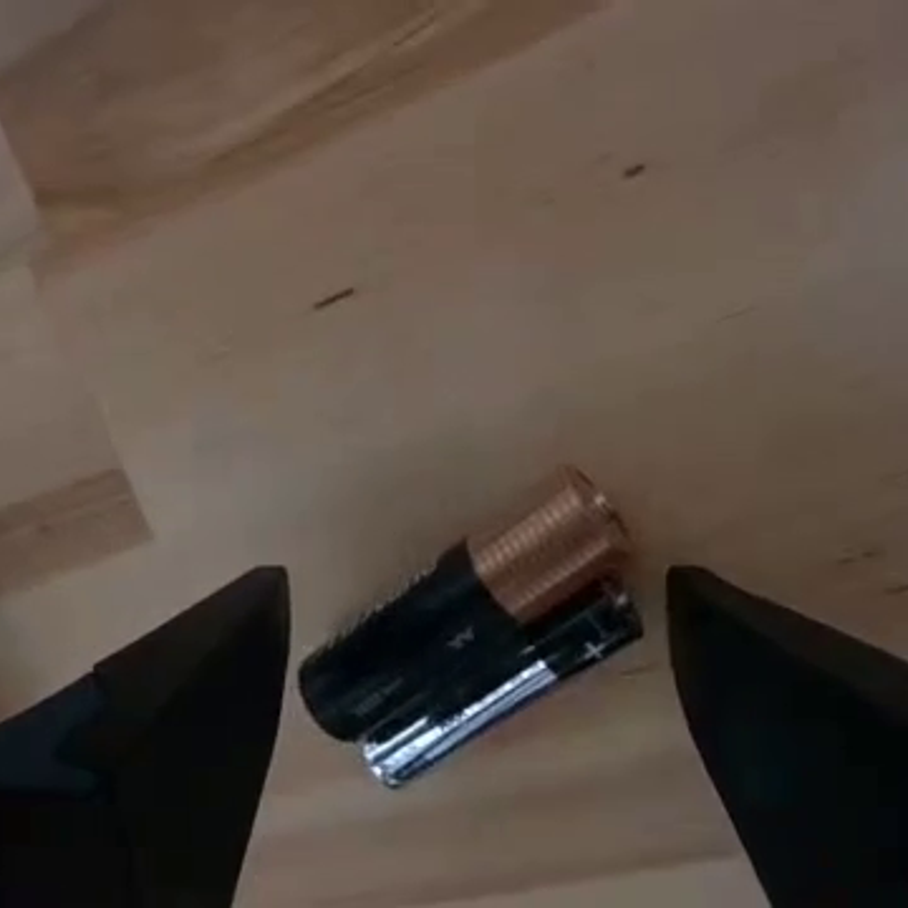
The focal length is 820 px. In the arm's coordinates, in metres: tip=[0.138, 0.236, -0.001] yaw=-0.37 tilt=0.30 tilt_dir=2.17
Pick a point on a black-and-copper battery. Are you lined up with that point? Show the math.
Black-and-copper battery: pixel (475, 586)
Spot straight below the gripper: (474, 603)
Offset right in the image ≈ 0.002 m
Offset up in the image ≈ 0.004 m
Image right, in the arm's axes = (cos(yaw), sin(yaw)) = (cos(-0.37), sin(-0.37)) = (0.932, -0.362)
Image up, in the arm's axes = (-sin(yaw), cos(yaw)) = (0.362, 0.932)
Move = offset right · image right + offset up · image up = 0.002 · (0.932, -0.362) + 0.004 · (0.362, 0.932) = (0.003, 0.003) m
Target = tip + move = (0.138, 0.236) + (0.003, 0.003) = (0.141, 0.239) m
Distance to move = √(0.003² + 0.003²) = 0.004 m
Lined up (within 0.02 m)? 0.004 < 0.02, so yes
